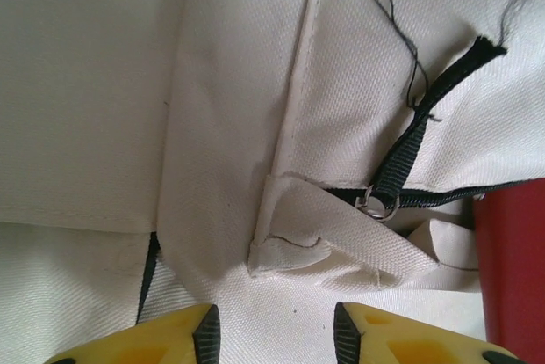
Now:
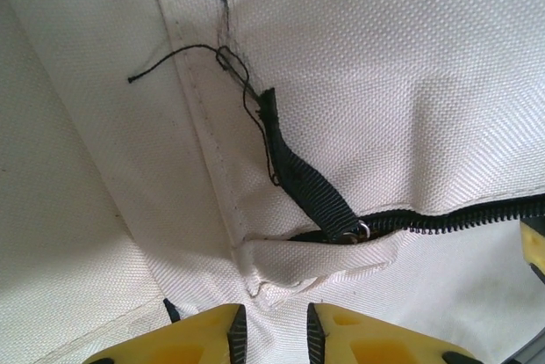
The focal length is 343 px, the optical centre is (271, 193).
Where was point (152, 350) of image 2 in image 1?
on the gripper
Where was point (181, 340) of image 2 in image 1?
on the gripper
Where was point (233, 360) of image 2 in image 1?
on the gripper
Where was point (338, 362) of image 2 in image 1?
on the gripper
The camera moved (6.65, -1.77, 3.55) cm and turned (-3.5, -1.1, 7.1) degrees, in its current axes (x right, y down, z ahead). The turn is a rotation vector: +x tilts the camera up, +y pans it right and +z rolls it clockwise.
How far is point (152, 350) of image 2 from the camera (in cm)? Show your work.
Match in image 1: it moves with the camera, so can't triangulate
Depth by eye ~ 6.8 cm
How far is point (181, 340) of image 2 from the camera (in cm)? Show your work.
Match in image 1: it moves with the camera, so can't triangulate
Depth by eye ~ 7.0 cm
